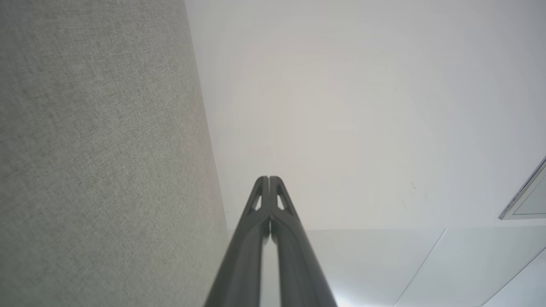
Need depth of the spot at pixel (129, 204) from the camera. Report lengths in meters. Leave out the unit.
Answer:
0.183
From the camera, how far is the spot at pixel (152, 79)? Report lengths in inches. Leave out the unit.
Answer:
8.7
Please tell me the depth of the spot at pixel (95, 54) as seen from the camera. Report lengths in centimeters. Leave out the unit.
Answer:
15.0
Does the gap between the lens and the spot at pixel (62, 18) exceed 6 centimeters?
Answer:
yes
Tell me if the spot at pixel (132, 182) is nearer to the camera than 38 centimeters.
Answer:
yes
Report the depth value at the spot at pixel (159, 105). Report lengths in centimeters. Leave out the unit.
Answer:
23.1
